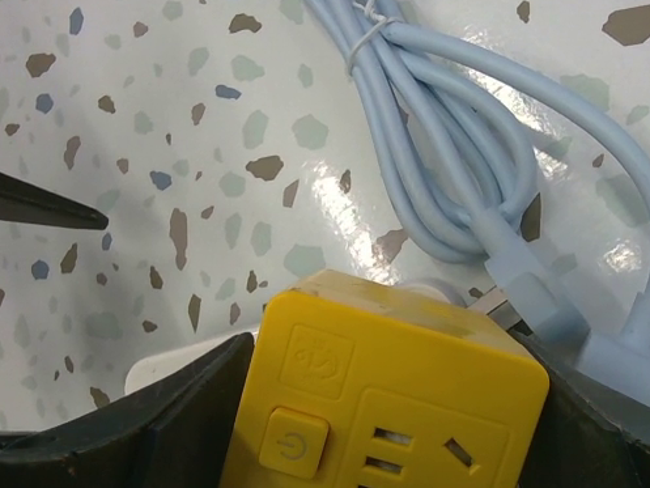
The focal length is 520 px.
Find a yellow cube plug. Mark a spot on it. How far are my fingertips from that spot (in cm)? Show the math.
Where the fingertips would meet: at (376, 346), depth ≈ 14.9 cm
Yellow cube plug: at (385, 446), depth ≈ 9.9 cm
Forward = object depth - fingertip depth = 9.9 - 14.9 = -5.0 cm
Right of the fingertips ≈ 0.2 cm
Down from the fingertips ≈ 1.3 cm
Distance = sqrt(forward^2 + right^2 + down^2) = sqrt((-5.0)^2 + 0.2^2 + 1.3^2) = 5.2 cm
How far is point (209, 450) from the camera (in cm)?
10.9
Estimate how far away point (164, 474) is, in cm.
8.7
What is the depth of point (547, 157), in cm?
19.2
